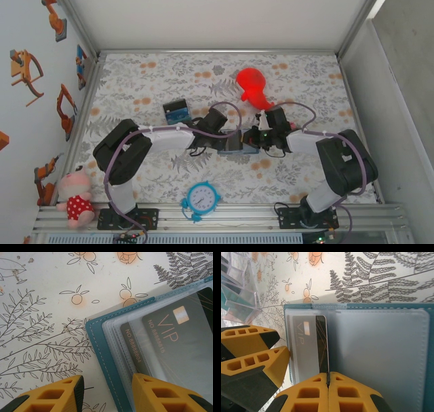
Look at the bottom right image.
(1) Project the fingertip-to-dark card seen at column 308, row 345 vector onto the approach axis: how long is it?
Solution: 1.1 inches.
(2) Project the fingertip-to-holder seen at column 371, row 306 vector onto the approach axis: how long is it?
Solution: 0.3 inches.
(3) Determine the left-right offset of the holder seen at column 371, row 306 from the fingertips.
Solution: Right: 1.0 inches.
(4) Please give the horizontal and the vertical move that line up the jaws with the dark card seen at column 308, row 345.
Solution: Left: 0.7 inches, up: 0.5 inches.
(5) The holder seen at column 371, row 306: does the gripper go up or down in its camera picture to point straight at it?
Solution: Up.
